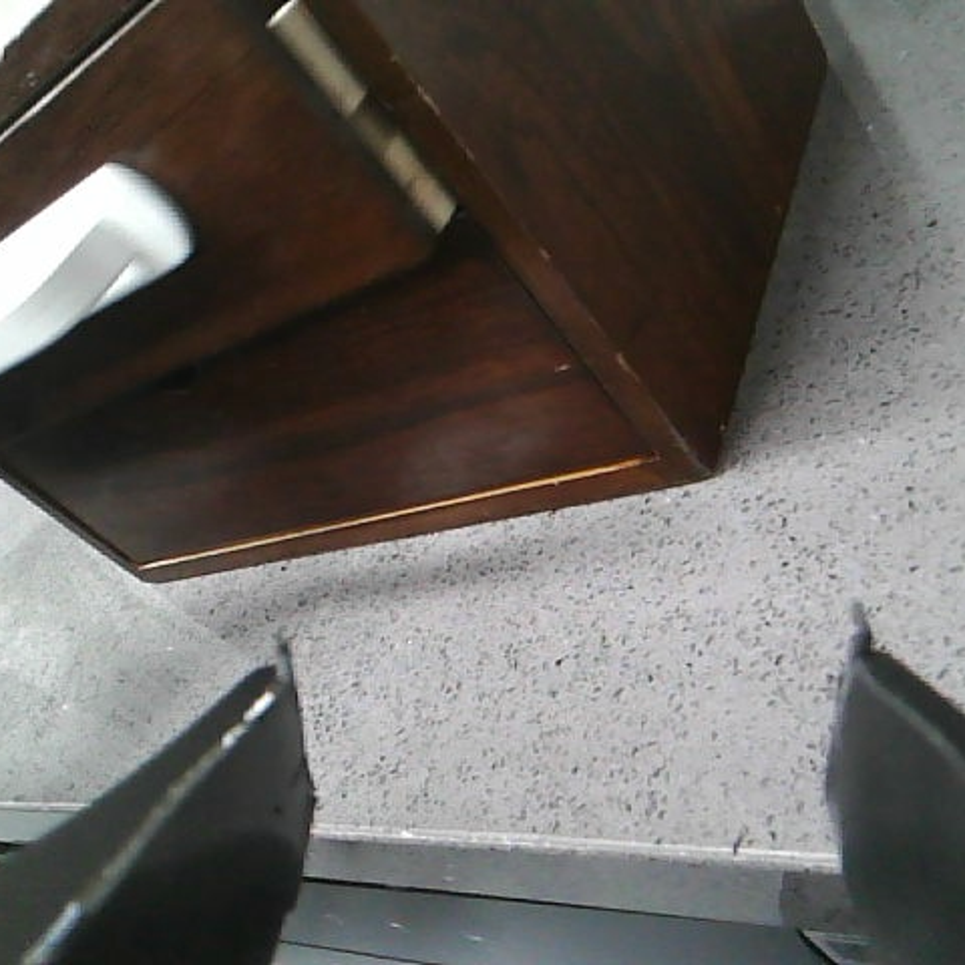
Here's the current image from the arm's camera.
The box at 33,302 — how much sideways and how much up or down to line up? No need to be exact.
13 centimeters left and 2 centimeters up
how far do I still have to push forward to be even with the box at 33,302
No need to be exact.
About 15 centimeters
